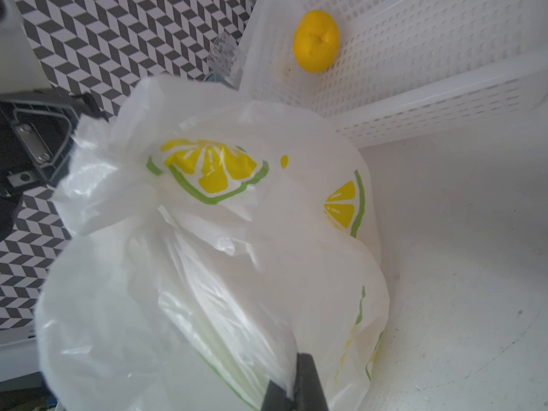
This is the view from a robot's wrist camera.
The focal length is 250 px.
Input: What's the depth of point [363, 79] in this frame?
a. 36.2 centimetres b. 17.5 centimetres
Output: a
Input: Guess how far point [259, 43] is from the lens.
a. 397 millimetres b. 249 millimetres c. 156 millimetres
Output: a
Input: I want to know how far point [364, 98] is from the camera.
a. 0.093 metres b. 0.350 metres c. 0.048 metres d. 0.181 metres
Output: b
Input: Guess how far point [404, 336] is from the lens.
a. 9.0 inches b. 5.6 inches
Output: a
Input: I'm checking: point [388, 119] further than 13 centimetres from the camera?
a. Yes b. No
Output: a
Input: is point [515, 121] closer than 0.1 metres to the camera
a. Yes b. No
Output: b
